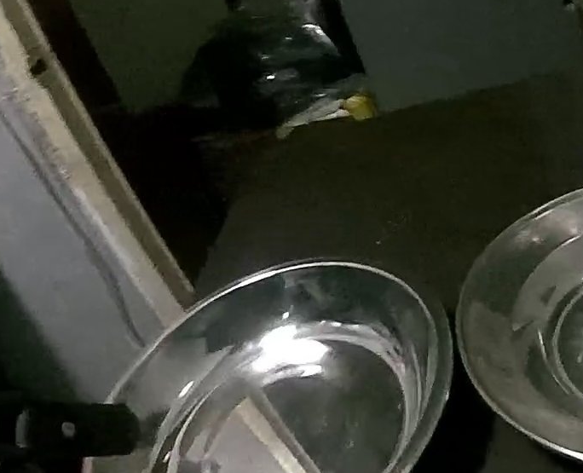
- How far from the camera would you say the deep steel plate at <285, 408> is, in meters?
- 0.270 meters
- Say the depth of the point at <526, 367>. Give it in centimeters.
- 21.8 centimeters
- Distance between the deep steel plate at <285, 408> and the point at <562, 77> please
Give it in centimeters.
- 32.8 centimeters
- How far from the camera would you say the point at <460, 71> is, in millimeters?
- 1076 millimeters
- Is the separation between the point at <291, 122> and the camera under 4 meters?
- yes
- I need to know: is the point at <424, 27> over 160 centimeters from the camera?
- no
